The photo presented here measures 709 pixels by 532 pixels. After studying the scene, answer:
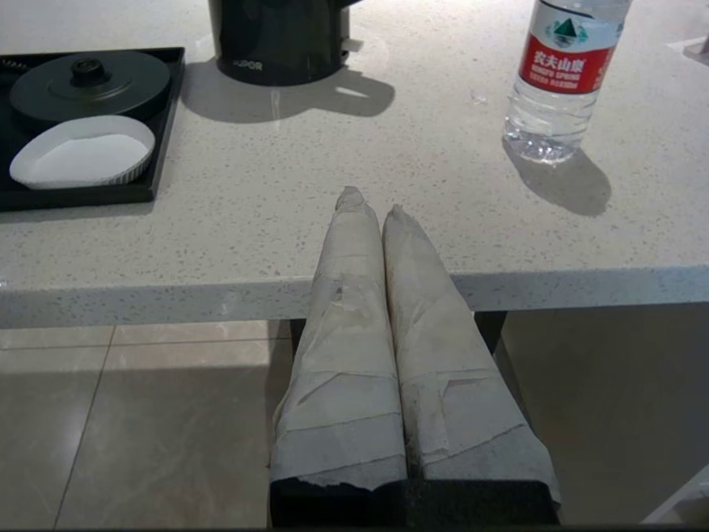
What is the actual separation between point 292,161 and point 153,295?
0.154 metres

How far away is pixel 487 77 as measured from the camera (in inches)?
20.32

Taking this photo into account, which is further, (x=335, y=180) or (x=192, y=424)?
(x=192, y=424)

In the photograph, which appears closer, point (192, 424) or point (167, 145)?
point (167, 145)

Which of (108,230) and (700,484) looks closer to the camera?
(108,230)

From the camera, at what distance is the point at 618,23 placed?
347mm

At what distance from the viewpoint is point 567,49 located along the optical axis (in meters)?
0.359

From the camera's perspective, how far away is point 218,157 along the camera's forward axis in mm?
410

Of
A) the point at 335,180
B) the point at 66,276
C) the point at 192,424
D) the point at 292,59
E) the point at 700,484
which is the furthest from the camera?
the point at 192,424

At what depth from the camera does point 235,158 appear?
41.1 cm

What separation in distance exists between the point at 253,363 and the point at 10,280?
101.4cm

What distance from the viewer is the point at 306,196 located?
0.381 m

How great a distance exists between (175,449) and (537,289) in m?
1.028

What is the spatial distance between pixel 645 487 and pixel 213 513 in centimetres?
79.5

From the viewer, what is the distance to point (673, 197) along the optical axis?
0.396 meters

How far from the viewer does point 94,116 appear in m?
0.419

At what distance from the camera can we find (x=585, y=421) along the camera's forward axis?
2.728 ft

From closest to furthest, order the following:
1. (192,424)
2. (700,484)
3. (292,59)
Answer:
1. (292,59)
2. (700,484)
3. (192,424)

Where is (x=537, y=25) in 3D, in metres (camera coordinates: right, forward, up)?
(0.127, 0.365, 0.168)

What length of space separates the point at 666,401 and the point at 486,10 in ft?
1.709

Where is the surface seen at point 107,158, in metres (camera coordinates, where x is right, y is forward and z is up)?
(-0.186, 0.385, 0.081)

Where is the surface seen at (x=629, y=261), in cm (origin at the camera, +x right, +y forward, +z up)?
(18.1, 35.0, 0.3)

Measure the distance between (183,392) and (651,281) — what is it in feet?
3.637
